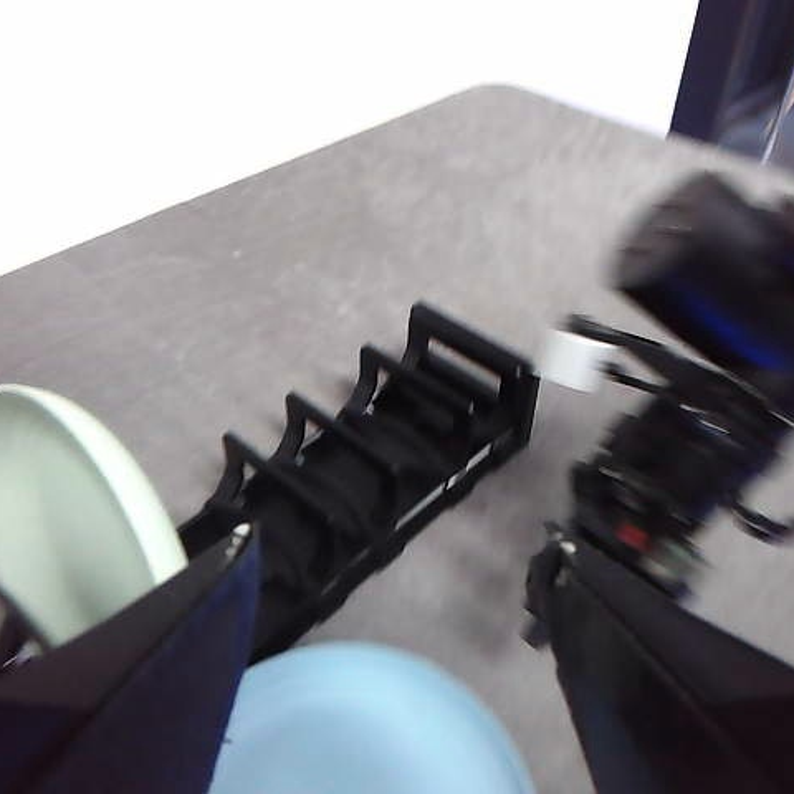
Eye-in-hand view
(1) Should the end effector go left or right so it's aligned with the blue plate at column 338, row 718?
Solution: left
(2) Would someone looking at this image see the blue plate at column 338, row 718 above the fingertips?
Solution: no
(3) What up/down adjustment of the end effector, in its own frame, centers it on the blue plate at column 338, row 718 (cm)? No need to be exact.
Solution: 25 cm down
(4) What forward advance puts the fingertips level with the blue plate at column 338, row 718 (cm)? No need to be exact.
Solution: 22 cm
